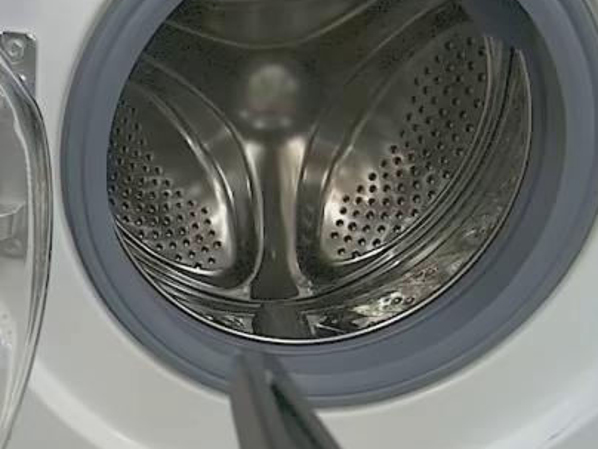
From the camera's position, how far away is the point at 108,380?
1.565ft

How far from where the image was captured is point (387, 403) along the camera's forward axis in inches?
20.56

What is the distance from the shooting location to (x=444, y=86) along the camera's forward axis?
725mm

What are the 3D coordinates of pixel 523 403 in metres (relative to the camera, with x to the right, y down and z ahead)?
(0.141, 0.118, 0.528)

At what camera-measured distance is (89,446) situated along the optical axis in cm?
47.8

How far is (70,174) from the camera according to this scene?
0.416 m

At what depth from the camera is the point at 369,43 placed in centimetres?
69.3

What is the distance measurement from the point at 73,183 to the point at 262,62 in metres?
0.299

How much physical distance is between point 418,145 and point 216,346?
1.108 ft

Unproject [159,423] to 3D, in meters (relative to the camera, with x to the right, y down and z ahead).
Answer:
(-0.094, 0.137, 0.497)

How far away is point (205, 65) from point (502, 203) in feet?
0.966

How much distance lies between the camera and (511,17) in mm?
453

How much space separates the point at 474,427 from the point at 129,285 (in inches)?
9.84

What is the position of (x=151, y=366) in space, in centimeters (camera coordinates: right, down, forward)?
(-9.6, 9.5, 47.9)

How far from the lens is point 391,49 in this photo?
70.2 centimetres

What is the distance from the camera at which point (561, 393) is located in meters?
0.528
